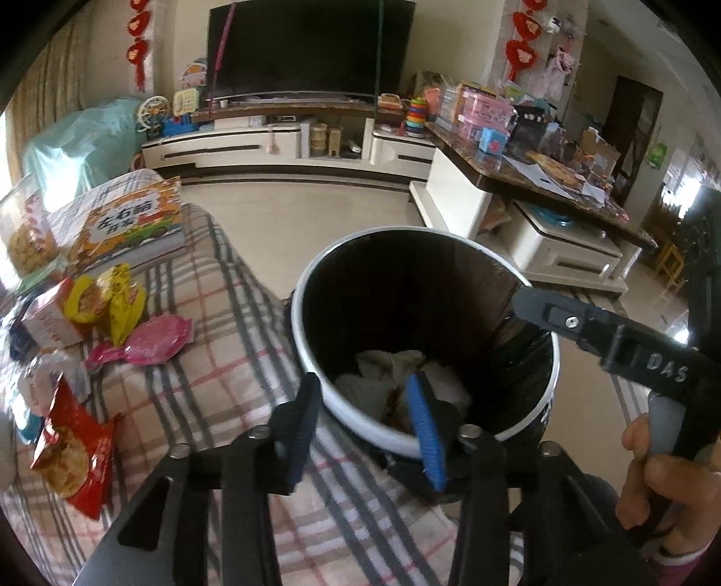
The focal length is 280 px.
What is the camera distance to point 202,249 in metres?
0.237

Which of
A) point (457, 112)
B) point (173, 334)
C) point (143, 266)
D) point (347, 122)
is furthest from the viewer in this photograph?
point (347, 122)

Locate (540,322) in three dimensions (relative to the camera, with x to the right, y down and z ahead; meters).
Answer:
(0.093, 0.007, 0.126)

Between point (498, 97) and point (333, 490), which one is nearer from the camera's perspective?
point (333, 490)

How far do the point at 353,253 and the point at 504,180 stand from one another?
0.681m

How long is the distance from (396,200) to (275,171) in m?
0.742

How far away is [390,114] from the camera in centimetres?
124.3

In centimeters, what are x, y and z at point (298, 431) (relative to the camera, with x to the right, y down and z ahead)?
(-2.1, 3.8, 7.8)

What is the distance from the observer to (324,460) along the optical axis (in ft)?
0.443

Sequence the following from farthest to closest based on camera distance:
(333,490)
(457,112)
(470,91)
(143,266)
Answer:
(457,112) > (470,91) > (143,266) > (333,490)

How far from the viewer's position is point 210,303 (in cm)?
19.2

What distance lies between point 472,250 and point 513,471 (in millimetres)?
223

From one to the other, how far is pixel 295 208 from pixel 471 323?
1.214 meters

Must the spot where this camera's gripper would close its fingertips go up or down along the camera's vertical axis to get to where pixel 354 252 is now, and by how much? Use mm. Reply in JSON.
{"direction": "up", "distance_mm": 84}

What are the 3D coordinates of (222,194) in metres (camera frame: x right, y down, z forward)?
(-0.809, -0.655, 1.335)

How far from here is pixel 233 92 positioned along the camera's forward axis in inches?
45.89

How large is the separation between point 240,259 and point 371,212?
3.792ft

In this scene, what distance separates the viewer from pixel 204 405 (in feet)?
0.475

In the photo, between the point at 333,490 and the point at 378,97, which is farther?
the point at 378,97

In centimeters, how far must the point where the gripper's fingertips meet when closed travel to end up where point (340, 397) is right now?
1.8

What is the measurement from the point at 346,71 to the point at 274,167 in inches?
28.48

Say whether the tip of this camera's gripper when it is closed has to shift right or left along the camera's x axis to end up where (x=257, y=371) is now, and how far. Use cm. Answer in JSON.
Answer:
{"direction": "left", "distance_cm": 6.5}

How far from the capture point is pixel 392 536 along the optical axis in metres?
0.109

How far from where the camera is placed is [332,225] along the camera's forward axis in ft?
3.973

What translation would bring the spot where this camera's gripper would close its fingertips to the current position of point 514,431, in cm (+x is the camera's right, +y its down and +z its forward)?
(8.6, 3.5, 0.1)

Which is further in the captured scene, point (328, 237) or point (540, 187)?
point (328, 237)

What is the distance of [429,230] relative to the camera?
25.3 centimetres
